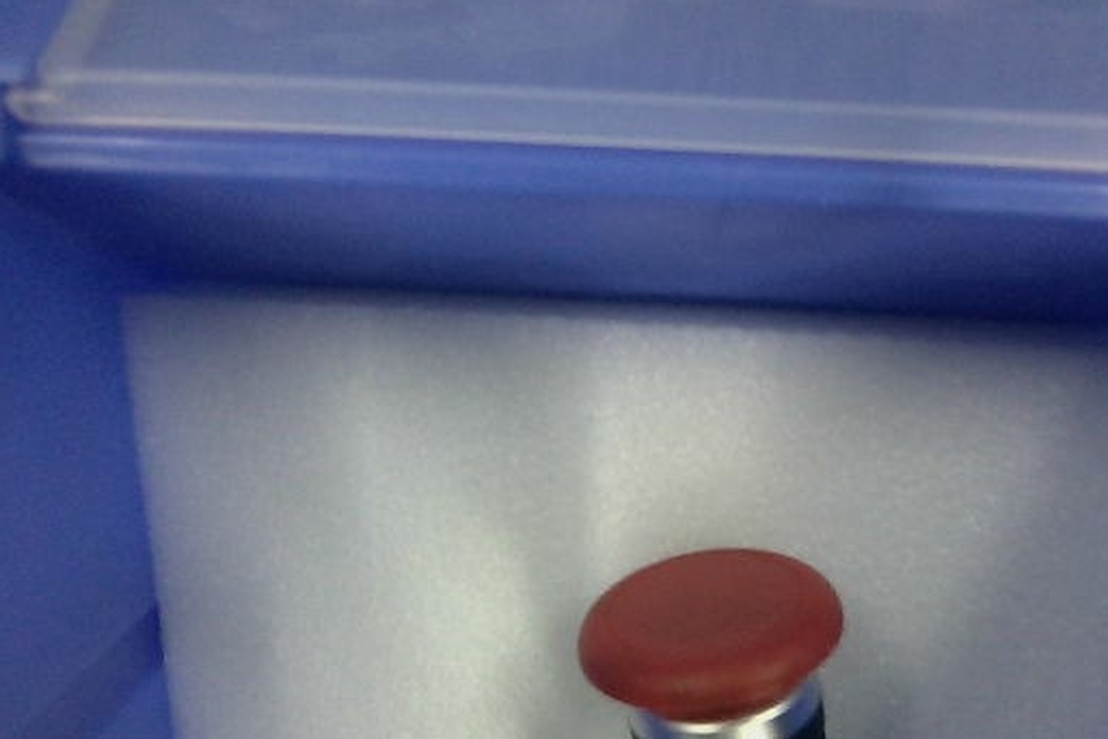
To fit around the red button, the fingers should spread 3.9 centimeters.
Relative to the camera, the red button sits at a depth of 14.7 centimeters.
